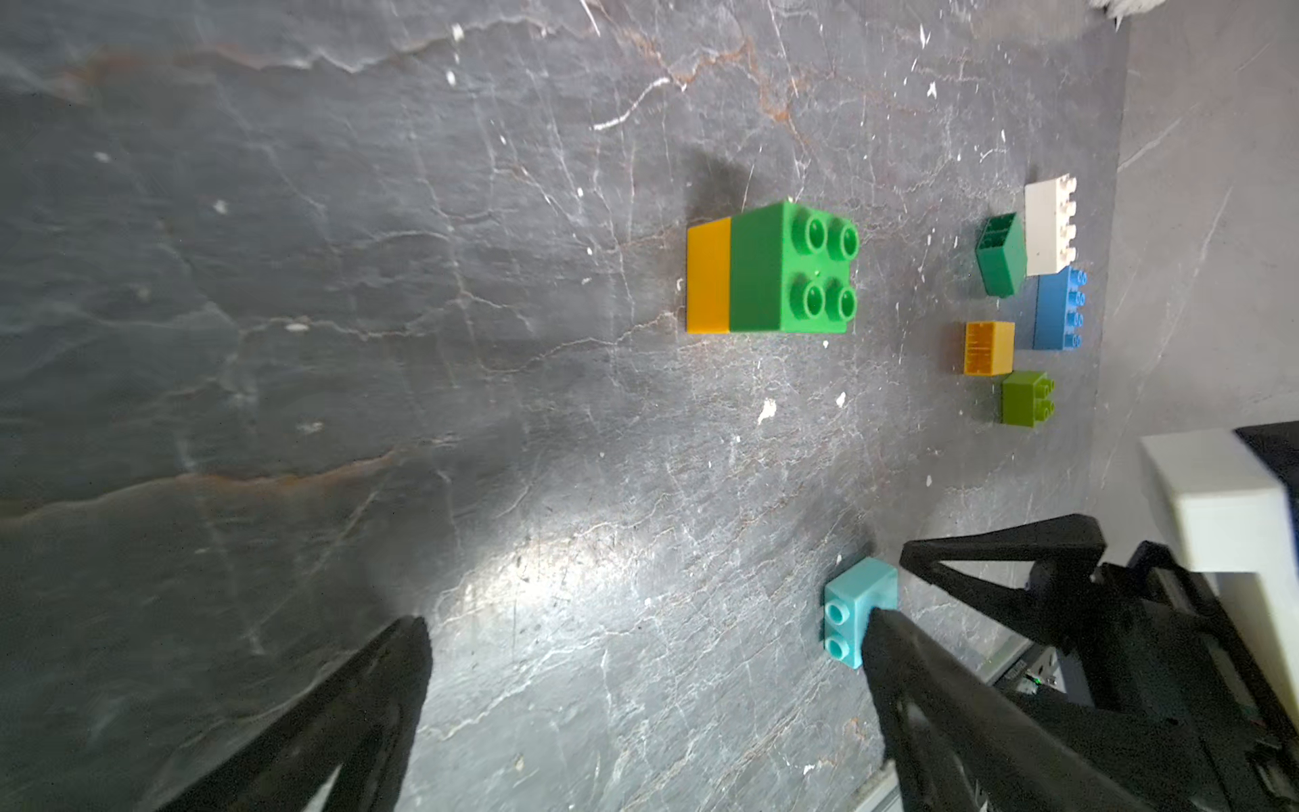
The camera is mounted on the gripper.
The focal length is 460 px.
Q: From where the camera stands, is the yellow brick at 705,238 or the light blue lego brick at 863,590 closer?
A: The yellow brick
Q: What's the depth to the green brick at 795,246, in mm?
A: 118 millimeters
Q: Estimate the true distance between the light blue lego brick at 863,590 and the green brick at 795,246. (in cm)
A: 15.8 centimeters
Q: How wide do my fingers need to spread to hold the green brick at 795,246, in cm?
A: 3.5 centimeters
